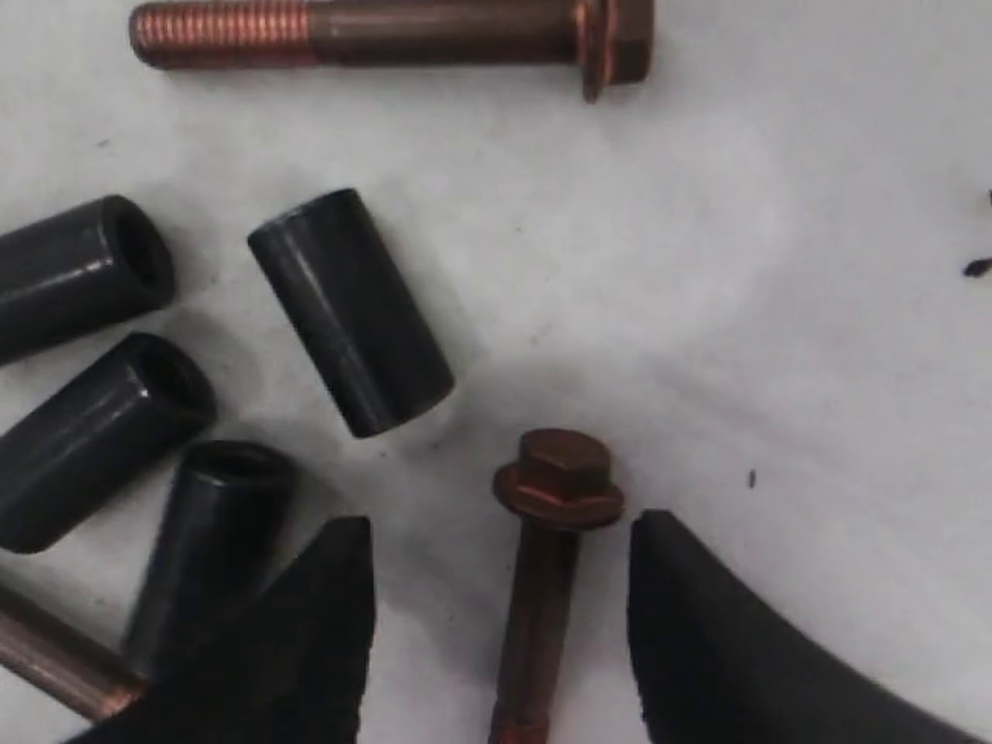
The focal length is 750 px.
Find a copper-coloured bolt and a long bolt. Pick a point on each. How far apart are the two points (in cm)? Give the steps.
Copper-coloured bolt: pixel (546, 589), depth ≈ 12.6 cm
Long bolt: pixel (389, 31), depth ≈ 11.2 cm
Offset in the image plane ≈ 9.0 cm
Depth offset = 12.6 - 11.2 = 1.4 cm
Straight-line distance = √(offset in the image plane² + depth offset²) = √(9.0² + 1.4²) = 9.1 cm
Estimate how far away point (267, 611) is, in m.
0.09
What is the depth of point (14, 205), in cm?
12.3
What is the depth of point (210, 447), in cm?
12.2
